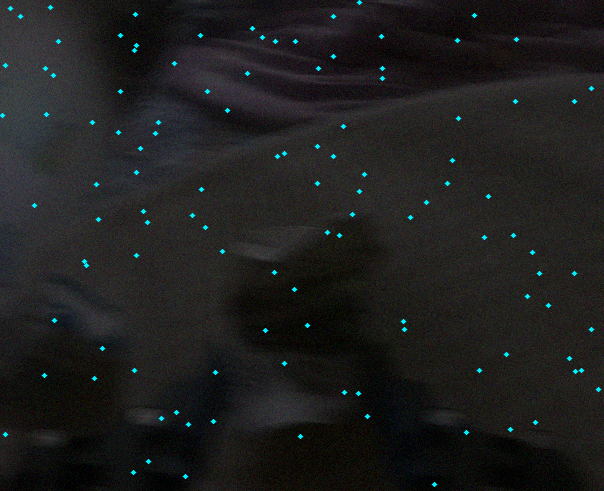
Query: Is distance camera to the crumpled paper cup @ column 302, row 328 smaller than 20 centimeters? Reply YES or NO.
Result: YES
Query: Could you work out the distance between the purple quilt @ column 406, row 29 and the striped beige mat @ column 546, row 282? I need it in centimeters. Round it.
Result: 76 centimeters
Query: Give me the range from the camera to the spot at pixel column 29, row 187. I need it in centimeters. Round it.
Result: 129 centimeters
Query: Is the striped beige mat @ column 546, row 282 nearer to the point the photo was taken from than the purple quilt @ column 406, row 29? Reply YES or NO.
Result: YES
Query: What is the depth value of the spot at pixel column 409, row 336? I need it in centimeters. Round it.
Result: 12 centimeters
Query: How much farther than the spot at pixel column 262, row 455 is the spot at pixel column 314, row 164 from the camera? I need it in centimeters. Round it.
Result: 7 centimeters
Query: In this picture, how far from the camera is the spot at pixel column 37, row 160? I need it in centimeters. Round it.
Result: 134 centimeters
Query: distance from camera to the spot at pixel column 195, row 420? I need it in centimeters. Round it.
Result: 7 centimeters
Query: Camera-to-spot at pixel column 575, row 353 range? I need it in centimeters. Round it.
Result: 9 centimeters
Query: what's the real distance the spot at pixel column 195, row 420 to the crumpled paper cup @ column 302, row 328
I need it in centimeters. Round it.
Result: 4 centimeters
